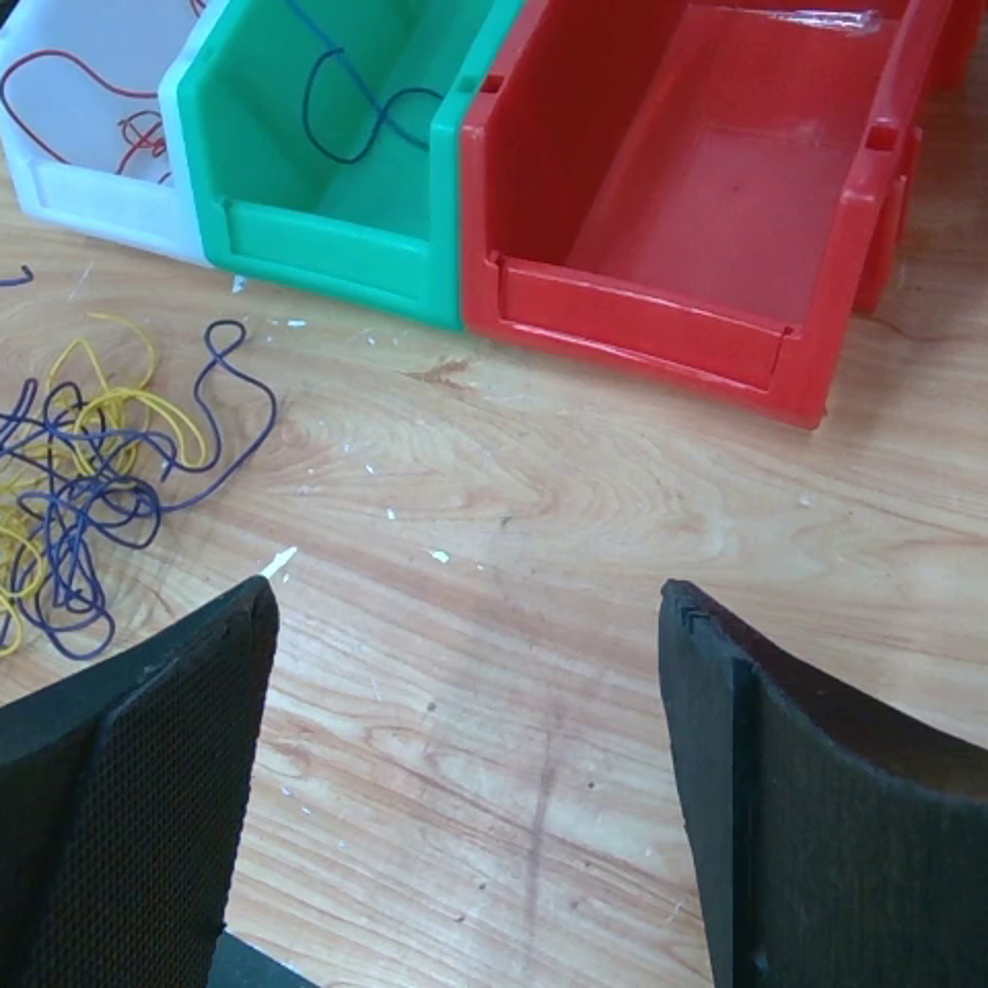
If x were measured rightward from the left edge, which of the white plastic bin seen at (128, 206) and the image centre would have the higher x, the centre or the object?

The centre

If you kept only the pixel columns with index below width / 2, would the part of the white plastic bin seen at (128, 206) still be visible?

Yes

